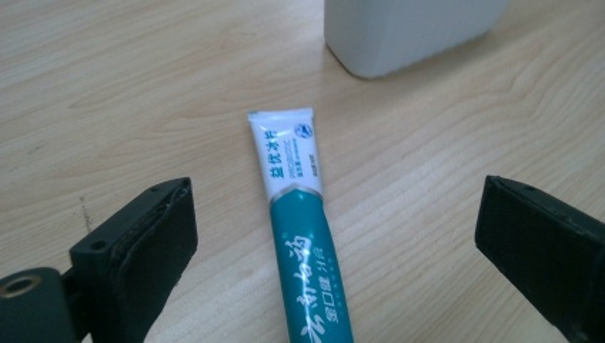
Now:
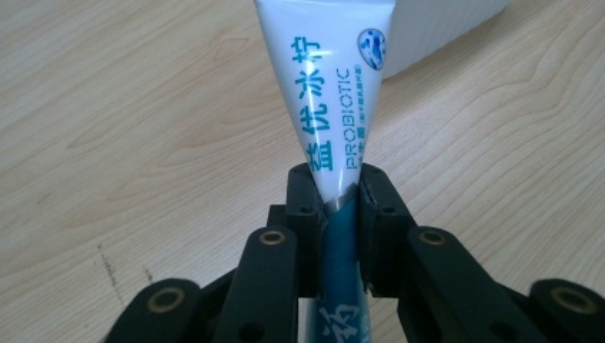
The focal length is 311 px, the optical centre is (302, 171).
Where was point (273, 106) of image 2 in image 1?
[271, 90]
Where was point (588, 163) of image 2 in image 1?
[560, 166]
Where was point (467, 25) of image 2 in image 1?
[453, 38]
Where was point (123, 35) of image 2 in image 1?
[141, 19]
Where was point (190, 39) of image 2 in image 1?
[202, 29]
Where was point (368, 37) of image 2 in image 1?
moved
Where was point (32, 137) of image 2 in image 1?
[36, 95]
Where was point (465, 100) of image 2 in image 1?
[449, 102]
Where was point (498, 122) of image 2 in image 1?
[478, 123]
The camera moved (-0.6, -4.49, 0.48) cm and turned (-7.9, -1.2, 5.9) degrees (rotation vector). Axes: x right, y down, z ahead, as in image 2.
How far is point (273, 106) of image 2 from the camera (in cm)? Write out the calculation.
In image 1: (271, 90)
Lens distortion: small
Without the rotation = (271, 90) rotated by (7.9, 1.2, -5.9) degrees = (265, 46)
Shift in y = 46 − 106 = -60 px
Pixels from centre = 46 − 171 = -125 px
Depth = (focal length × move down − pixels from centre × move ahead) ÷ shift = (311 × (-4.49) − (-125) × 0.48) ÷ (-60) = (-1396.39 − (-60)) ÷ (-60) = -1336.39 ÷ (-60) = 22.3 cm
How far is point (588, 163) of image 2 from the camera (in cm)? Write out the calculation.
In image 1: (560, 166)
Lens distortion: small
Without the rotation = (560, 166) rotated by (7.9, 1.2, -5.9) degrees = (572, 94)
Shift in y = 94 − 163 = -69 px
Pixels from centre = 94 − 171 = -77 px
Depth = (focal length × move down − pixels from centre × move ahead) ÷ shift = (311 × (-4.49) − (-77) × 0.48) ÷ (-69) = (-1396.39 − (-36.96)) ÷ (-69) = -1359.43 ÷ (-69) = 19.7 cm
